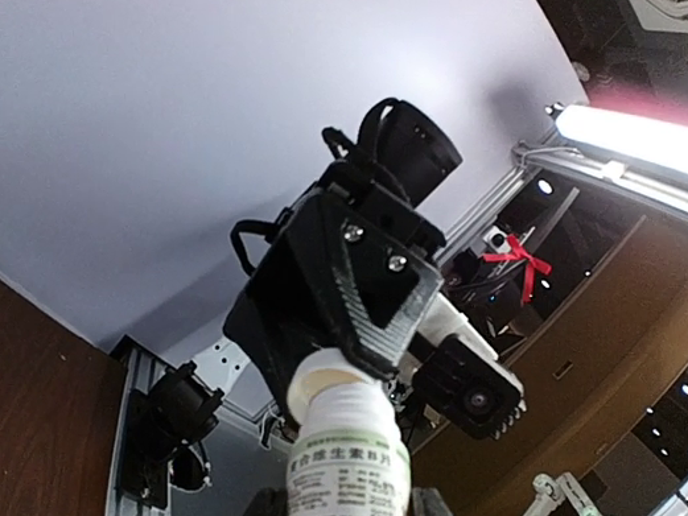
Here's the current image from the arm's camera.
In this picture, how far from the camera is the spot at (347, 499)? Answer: Approx. 0.076m.
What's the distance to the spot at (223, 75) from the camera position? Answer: Approx. 0.585m.
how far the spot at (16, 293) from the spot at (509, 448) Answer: Approx. 2.692m.
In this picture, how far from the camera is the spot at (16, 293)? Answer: Approx. 0.535m.
